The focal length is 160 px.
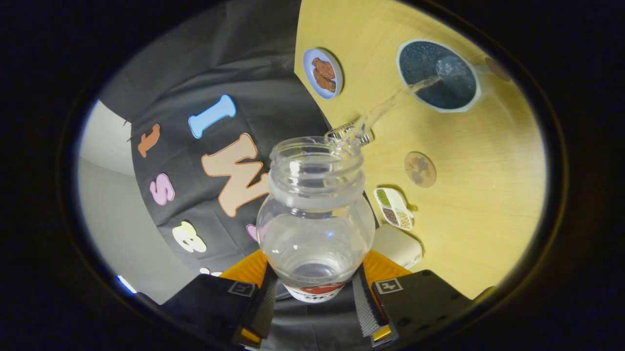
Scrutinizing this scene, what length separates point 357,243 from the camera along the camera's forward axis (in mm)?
80

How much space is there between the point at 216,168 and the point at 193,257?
710 millimetres

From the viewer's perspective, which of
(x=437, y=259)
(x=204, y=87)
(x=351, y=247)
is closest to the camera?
(x=351, y=247)

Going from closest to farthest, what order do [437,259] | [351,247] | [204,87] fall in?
[351,247]
[437,259]
[204,87]

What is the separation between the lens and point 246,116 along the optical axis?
0.658 m

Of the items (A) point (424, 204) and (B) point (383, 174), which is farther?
(B) point (383, 174)

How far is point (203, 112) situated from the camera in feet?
2.050

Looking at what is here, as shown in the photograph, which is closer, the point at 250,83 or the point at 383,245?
the point at 383,245

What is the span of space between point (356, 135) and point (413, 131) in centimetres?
16.7

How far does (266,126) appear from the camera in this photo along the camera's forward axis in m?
0.675

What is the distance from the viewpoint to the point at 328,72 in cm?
32.7

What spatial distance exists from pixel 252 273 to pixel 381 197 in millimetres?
466

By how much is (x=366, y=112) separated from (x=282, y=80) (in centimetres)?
56.0

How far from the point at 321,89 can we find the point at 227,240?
890 mm

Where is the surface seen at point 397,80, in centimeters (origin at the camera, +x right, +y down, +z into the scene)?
(14.1, -20.2, 19.5)

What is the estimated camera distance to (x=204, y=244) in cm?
68.6

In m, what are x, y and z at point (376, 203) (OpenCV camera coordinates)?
(0.229, 0.095, 0.572)

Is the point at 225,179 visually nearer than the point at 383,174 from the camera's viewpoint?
No

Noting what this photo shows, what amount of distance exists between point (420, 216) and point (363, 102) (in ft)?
1.183

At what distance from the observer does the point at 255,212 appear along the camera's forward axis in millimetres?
708

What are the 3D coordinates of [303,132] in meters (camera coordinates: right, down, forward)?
(-0.056, -0.259, 0.697)

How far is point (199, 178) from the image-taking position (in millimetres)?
657

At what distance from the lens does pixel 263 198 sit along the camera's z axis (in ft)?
2.317
